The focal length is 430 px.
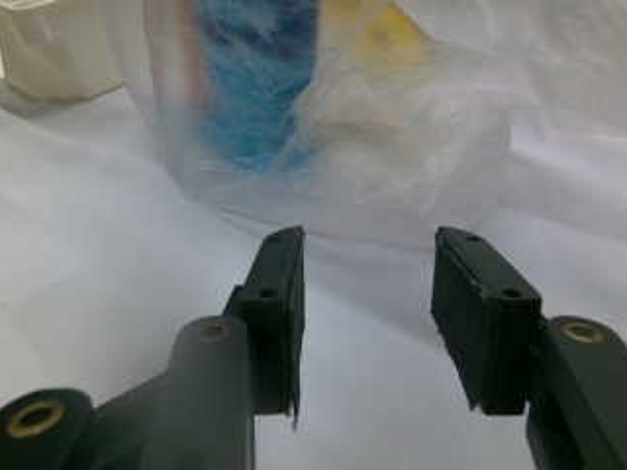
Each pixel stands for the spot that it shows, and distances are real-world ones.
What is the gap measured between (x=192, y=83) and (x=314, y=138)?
0.078 meters

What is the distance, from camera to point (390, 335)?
19.1 centimetres

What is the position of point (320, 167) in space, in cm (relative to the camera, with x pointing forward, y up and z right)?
(25.0, 4.0, 0.4)

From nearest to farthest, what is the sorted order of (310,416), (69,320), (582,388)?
(582,388) < (310,416) < (69,320)

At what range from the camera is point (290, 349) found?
77 mm

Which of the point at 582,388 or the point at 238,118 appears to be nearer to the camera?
the point at 582,388

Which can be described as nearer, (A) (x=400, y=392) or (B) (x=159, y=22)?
(A) (x=400, y=392)

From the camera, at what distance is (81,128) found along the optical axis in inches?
13.15

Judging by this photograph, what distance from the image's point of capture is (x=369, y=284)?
0.697 feet

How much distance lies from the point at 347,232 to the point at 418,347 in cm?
7.2

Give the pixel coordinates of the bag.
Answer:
(330, 108)

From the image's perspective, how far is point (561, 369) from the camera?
60 millimetres

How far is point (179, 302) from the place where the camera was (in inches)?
8.35

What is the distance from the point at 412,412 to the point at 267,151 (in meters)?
0.162

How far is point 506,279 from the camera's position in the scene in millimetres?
76

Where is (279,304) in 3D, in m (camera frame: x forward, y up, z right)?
(0.074, -0.012, -0.006)

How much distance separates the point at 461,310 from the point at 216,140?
0.686 ft

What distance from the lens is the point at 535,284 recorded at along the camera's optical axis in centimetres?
20.5
